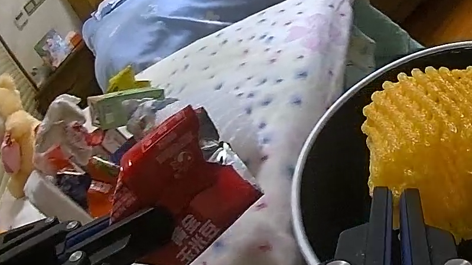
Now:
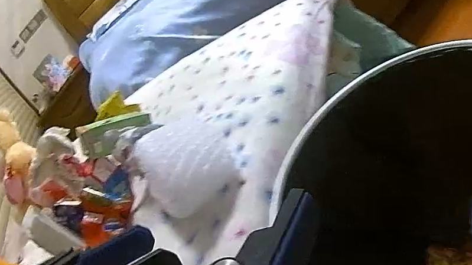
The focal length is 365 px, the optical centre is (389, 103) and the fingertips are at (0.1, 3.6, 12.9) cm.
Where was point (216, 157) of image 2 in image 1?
[239, 131]
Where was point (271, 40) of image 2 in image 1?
[294, 27]
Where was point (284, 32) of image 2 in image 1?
[307, 20]
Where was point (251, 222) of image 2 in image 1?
[272, 196]
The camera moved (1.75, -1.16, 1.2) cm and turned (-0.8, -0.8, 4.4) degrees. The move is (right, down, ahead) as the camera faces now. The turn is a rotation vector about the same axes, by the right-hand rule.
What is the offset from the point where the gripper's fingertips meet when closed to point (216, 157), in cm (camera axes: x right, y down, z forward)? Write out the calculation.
Match in image 1: (239, 131)
Lens distortion: too large to triangulate
Depth ≈ 21.8 cm
Right of the camera ≈ -11.4 cm
Down from the camera ≈ 3.5 cm
Offset = (right, down, depth) − fingertips = (-11.4, 3.5, 21.8) − (0.1, 3.6, 12.9) = (-11.5, -0.1, 8.9) cm
Between the fingers? no
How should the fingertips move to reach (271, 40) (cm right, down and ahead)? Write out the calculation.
Match in image 1: (294, 27)
Lens distortion: too large to triangulate
Depth ≈ 32.4 cm
Right of the camera ≈ -11.0 cm
Down from the camera ≈ -5.9 cm
Offset = (right, down, depth) − fingertips = (-11.0, -5.9, 32.4) − (0.1, 3.6, 12.9) = (-11.1, -9.5, 19.5) cm
Between the fingers? no
